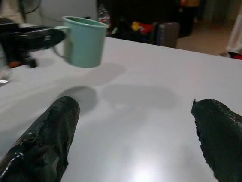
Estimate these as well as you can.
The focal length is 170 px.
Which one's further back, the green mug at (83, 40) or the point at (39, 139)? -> The green mug at (83, 40).
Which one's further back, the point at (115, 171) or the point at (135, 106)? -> The point at (135, 106).
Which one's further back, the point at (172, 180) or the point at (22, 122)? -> The point at (22, 122).
